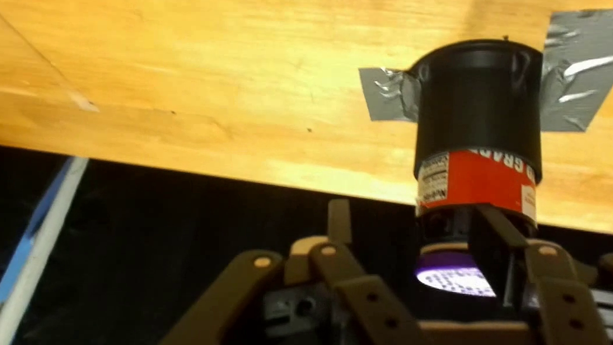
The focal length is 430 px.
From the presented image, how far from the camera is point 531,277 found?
0.346 feet

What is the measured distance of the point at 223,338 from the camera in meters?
0.090

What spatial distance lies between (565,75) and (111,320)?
73.2cm

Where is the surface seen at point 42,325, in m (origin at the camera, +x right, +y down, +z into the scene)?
(-0.434, 0.253, 0.740)

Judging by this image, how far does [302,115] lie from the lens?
0.381 metres

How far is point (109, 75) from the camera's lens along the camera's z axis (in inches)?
15.29

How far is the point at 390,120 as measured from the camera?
0.360m

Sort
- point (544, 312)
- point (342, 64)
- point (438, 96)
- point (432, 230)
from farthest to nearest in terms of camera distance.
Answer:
point (342, 64) > point (438, 96) > point (432, 230) > point (544, 312)

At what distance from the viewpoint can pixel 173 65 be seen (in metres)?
0.351

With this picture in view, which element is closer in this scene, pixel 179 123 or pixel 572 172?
pixel 572 172

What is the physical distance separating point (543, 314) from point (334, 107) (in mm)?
285

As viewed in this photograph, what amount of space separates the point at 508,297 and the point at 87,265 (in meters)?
0.787

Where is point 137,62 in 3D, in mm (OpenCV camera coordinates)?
(-138, -90, 359)

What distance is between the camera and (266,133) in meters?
0.424

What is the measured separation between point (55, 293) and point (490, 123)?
0.775m

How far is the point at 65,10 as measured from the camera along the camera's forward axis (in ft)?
1.030

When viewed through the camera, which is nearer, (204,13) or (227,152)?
(204,13)

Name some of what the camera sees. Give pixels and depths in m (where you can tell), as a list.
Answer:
- thin pale band (445, 245)
- bottle (482, 180): 0.237 m
